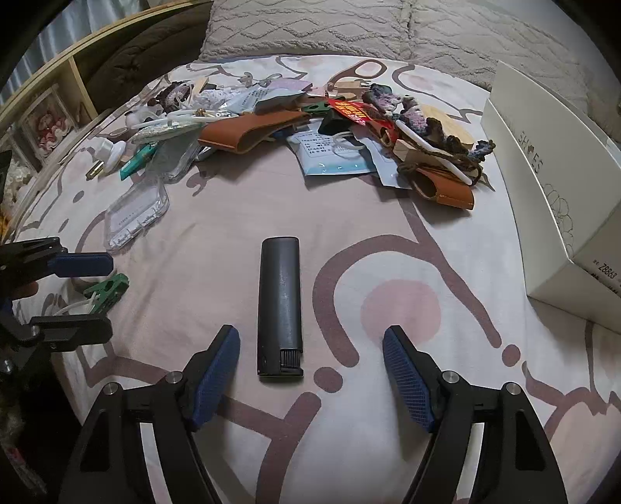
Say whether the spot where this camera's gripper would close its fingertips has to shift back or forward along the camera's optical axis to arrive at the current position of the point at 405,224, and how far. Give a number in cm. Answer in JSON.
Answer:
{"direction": "forward", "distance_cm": 1.9}

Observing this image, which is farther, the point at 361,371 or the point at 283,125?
the point at 283,125

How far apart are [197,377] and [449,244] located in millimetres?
158

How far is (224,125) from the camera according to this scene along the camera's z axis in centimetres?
16.8

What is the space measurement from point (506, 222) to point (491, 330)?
0.107m

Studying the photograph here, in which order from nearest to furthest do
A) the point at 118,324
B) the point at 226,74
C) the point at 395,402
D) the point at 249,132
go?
the point at 395,402 → the point at 118,324 → the point at 249,132 → the point at 226,74

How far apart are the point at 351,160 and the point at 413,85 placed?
28.3 centimetres

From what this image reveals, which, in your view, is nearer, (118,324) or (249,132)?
(118,324)

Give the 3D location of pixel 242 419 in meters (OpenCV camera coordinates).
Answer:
(-0.033, 0.072, 0.093)

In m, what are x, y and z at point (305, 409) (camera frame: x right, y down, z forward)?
(-0.003, 0.065, 0.095)

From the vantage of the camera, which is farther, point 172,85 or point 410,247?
point 172,85

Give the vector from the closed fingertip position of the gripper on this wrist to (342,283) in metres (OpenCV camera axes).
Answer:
(0.015, -0.027, 0.000)

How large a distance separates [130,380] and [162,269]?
0.077m

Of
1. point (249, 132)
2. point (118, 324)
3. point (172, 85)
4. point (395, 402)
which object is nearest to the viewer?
point (395, 402)

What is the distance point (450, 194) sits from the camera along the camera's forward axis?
137 mm

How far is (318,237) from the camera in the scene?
14.6cm

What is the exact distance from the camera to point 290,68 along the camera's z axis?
35.4 cm

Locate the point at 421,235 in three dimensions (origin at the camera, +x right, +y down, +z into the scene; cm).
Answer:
(7.0, -2.1, 14.3)

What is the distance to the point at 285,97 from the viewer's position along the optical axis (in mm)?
200

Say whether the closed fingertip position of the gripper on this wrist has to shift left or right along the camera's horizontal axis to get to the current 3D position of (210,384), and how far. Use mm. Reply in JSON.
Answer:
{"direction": "left", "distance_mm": 39}

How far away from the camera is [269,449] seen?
0.085 m

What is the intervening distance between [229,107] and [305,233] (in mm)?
206

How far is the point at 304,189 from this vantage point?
0.170 meters

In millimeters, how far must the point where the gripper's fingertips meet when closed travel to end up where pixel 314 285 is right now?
26

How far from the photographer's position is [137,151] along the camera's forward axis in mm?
222

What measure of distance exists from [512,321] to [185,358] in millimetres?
194

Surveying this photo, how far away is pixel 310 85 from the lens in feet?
0.738
